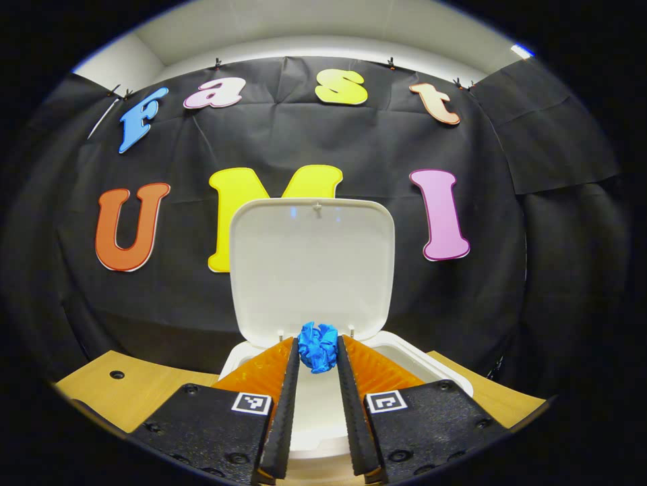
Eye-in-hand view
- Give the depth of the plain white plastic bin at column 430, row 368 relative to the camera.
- 14.8 cm
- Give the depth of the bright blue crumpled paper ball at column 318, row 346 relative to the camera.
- 12.8 cm
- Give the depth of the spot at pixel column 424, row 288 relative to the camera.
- 57.0 cm
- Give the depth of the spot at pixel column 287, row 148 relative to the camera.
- 53.8 cm
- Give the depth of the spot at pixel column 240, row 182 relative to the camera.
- 50.2 cm
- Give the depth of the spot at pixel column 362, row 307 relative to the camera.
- 23.7 cm
